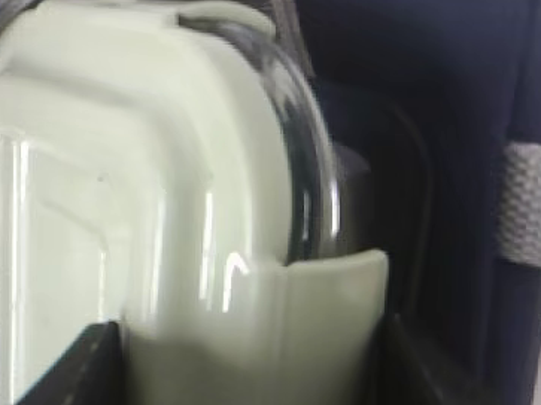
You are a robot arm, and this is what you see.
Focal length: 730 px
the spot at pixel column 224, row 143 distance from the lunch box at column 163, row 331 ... 27 mm.
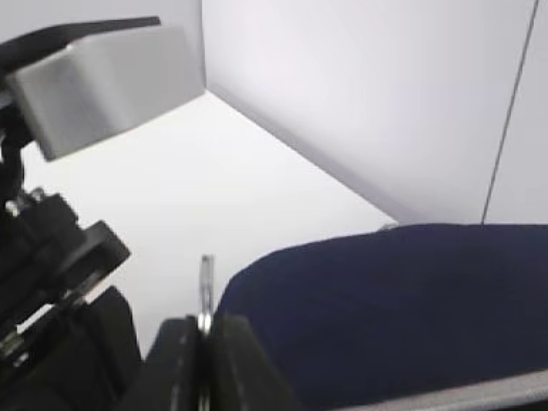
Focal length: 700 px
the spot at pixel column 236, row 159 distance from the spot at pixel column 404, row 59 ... 207 mm.
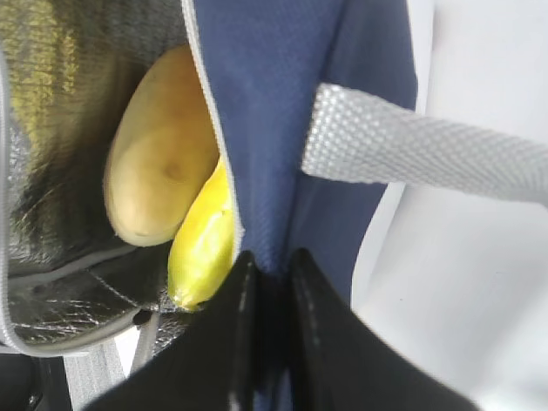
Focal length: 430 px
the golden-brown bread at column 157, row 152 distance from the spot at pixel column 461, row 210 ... 162 mm.
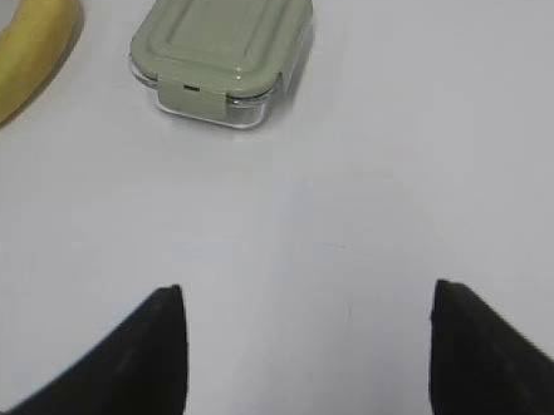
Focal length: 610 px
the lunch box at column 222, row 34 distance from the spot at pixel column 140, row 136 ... 93 mm.
